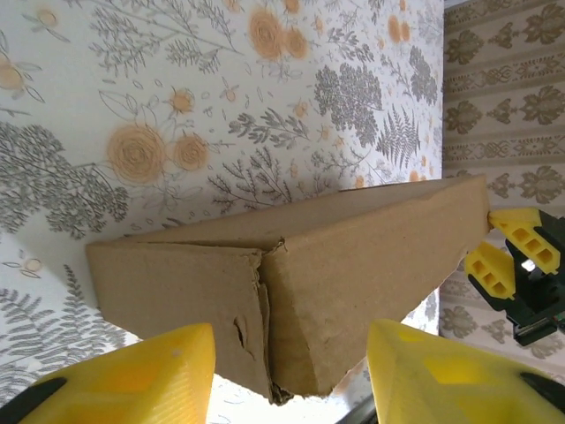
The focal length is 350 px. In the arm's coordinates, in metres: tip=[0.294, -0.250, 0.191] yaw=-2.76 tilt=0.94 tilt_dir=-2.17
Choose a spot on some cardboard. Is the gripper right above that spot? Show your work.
Cardboard: at (314, 268)
Spot straight below the gripper: (77, 274)
Offset right in the picture ≈ 0.025 m
Offset up in the picture ≈ 0.016 m
Picture right, in the arm's axes = (cos(yaw), sin(yaw)) = (cos(-2.76), sin(-2.76)) = (-0.928, -0.372)
Picture up, in the arm's axes = (-sin(yaw), cos(yaw)) = (0.372, -0.928)
Move = offset right × picture right + offset up × picture up = 0.025 × (-0.928, -0.372) + 0.016 × (0.372, -0.928) = (-0.017, -0.024) m
Goal = tip + move = (0.294, -0.250) + (-0.017, -0.024) = (0.277, -0.274) m
Length of the move = √((-0.017)² + (-0.024)²) = 0.029 m
Lined up (within 0.02 m)? 0.029 ≥ 0.02, so no
